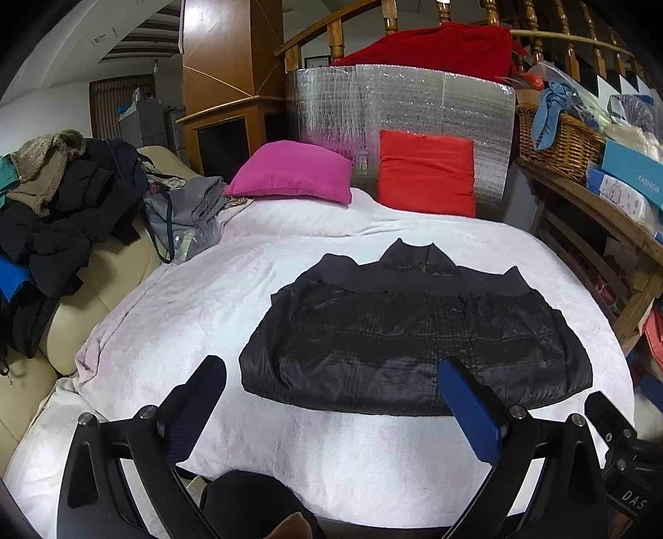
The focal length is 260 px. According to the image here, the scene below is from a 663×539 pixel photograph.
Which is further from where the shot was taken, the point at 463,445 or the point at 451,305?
the point at 451,305

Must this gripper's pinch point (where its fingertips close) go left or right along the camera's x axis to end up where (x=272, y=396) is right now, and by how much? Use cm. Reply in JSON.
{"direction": "left", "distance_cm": 7.2}

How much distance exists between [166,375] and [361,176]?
3.536 ft

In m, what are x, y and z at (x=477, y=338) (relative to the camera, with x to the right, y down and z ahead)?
(0.195, 0.072, 0.294)

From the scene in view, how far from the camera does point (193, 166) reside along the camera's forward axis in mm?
988

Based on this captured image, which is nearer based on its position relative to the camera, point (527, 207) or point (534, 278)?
point (534, 278)

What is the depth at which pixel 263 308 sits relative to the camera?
0.467 m

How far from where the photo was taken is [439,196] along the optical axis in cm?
84.7

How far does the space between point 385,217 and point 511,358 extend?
595 mm

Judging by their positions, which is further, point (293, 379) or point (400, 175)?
point (400, 175)

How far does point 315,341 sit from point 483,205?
108.2cm

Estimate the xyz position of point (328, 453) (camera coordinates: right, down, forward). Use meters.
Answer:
(-0.002, 0.206, 0.262)

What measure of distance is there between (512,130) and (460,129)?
248 mm

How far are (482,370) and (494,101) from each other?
1.083 m

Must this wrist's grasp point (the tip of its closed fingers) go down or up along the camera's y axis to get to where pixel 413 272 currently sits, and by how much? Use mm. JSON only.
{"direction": "up", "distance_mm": 59}

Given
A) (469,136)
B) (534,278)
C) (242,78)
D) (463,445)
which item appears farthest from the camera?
(469,136)

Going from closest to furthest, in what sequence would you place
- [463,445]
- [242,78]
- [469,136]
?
[463,445] → [242,78] → [469,136]

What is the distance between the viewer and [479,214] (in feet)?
3.340

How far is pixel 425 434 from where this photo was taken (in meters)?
0.268

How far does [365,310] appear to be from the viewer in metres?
0.356

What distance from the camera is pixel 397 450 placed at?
0.846 feet

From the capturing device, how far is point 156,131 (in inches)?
114.70

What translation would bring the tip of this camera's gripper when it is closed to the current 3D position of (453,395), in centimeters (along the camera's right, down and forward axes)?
(5.0, 1.0, -4.4)

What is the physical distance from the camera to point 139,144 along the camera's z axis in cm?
270.2

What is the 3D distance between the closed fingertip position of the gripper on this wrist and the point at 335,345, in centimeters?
18.6

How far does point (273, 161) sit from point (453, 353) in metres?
0.735

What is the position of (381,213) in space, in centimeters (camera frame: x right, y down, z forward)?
(16.1, -22.6, 77.8)
